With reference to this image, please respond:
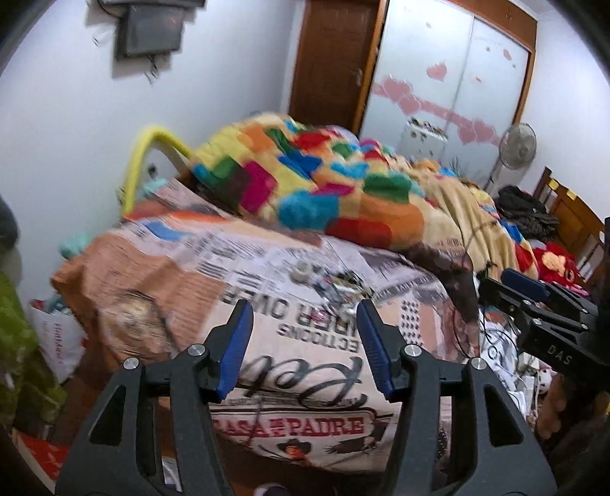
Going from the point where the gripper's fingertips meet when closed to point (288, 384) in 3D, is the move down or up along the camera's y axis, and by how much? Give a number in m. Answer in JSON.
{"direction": "down", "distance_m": 0.167}

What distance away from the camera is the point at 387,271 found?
19.46 inches

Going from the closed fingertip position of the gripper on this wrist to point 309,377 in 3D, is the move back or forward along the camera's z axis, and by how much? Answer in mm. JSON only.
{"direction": "forward", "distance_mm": 179}

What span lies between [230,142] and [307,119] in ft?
7.43

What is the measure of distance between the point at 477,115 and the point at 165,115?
98.56 inches

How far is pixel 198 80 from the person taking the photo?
3.718 feet

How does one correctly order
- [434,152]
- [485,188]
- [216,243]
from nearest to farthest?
1. [216,243]
2. [434,152]
3. [485,188]

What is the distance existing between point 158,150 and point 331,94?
210.5 cm

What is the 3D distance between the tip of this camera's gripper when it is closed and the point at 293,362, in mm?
239

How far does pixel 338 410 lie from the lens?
0.29m

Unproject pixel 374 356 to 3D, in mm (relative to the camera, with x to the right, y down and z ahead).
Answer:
(28, 44, 84)

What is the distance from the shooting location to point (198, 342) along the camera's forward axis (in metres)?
0.32

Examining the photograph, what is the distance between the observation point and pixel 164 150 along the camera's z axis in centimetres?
115.4

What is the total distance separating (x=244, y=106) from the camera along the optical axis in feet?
5.95

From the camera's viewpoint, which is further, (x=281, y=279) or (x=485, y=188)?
(x=485, y=188)

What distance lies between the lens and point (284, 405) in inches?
11.89

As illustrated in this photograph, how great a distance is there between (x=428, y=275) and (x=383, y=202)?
224 millimetres

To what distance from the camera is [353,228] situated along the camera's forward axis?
594 millimetres

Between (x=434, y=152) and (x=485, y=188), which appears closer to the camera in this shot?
(x=434, y=152)

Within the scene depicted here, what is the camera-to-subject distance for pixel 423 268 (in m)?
0.55

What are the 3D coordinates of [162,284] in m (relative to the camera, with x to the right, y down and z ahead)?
(-0.268, 0.072, 0.378)

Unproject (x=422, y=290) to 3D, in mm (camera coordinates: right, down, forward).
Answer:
(260, 97, 466)

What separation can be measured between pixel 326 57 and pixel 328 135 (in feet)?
6.76

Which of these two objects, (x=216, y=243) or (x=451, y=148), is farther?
(x=451, y=148)

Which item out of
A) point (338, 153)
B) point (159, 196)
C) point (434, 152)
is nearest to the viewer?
point (159, 196)

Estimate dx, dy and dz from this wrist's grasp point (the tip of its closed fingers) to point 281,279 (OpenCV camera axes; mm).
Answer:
(-44, 27, 309)

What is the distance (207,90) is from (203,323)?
1.60 meters
